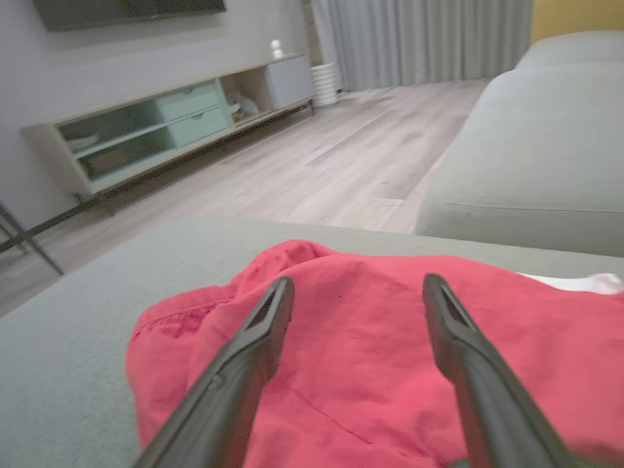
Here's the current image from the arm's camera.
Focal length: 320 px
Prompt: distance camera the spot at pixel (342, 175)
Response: 158.9 cm.

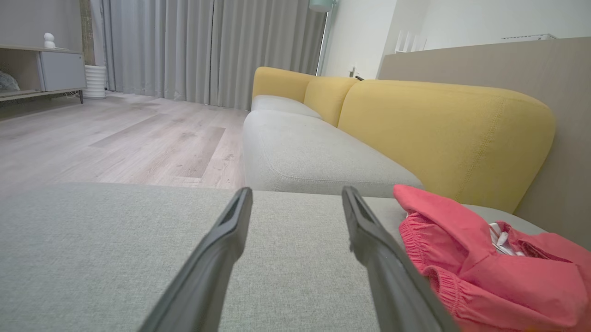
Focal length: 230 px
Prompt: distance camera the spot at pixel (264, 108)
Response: 172.6 cm.

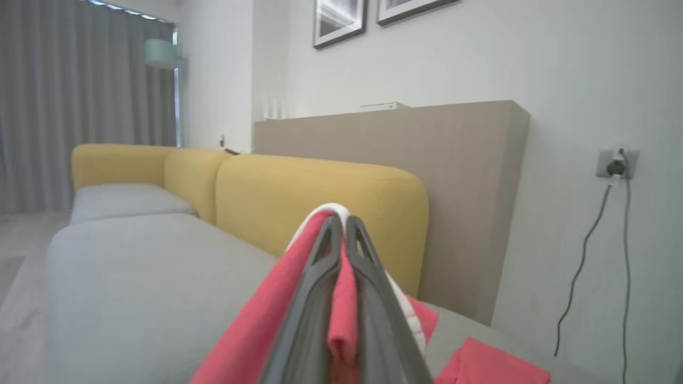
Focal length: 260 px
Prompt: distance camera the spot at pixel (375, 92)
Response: 136.1 cm.

